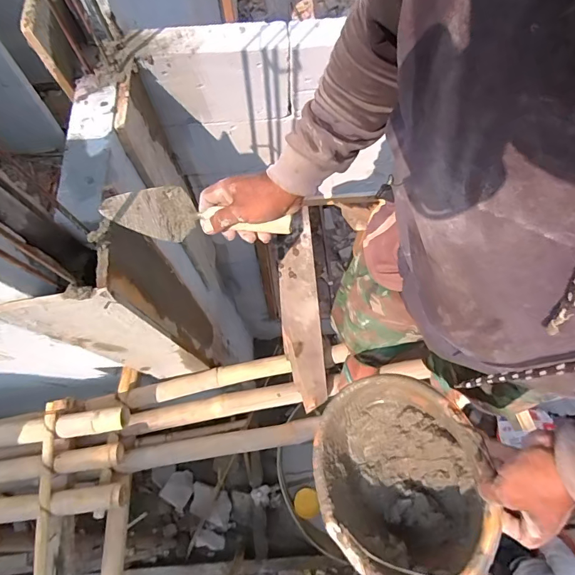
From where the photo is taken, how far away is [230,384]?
1.36 metres

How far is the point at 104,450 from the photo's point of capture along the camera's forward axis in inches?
46.56

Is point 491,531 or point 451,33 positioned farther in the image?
point 491,531

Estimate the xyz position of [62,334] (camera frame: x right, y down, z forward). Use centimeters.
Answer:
(-39.4, 7.8, 73.5)

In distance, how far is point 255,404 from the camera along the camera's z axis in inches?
51.87

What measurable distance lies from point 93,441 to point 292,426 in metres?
0.59

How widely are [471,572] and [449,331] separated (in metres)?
0.31

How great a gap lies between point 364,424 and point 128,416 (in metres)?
0.82

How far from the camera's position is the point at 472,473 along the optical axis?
58.8 centimetres

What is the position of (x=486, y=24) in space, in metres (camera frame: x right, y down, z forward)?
(0.095, -0.125, 0.182)

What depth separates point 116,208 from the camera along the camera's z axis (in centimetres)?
60.2

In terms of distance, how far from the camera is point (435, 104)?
0.778 ft

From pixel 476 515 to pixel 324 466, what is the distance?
8.66 inches

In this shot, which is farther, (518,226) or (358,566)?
(358,566)

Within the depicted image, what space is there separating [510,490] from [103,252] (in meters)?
0.59

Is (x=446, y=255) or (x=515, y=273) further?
(x=446, y=255)

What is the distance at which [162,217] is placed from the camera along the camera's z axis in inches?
24.12

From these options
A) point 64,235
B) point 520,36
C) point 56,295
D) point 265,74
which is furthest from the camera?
point 265,74

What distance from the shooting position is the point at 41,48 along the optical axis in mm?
643

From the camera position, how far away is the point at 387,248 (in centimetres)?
54.4

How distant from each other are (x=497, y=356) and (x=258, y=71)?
72.3 centimetres

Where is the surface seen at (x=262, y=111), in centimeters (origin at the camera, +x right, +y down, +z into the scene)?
(-5.8, -41.8, 92.7)

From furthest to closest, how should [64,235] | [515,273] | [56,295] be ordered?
1. [64,235]
2. [56,295]
3. [515,273]
